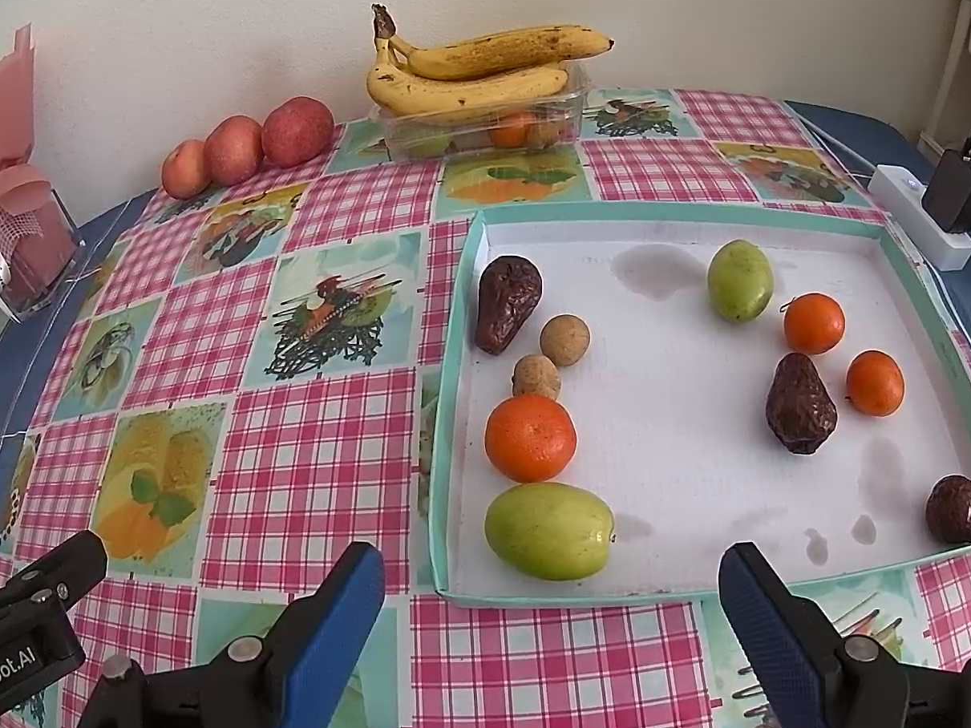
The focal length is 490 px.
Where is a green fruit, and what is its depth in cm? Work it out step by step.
Position in the image: (552, 530)
Endpoints: (486, 515), (609, 544)
Size in pixels = sqrt((609 - 486)^2 + (544 - 515)^2) = 126 px
True size ≈ 5.0 cm
Depth = focal length * true size / size in pixels = 490 * 5.0 / 126 = 19.4 cm
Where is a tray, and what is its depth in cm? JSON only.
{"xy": [664, 399], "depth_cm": 24.3}
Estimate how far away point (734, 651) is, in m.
0.181
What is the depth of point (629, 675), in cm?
17.9
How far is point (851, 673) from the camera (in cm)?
6.1
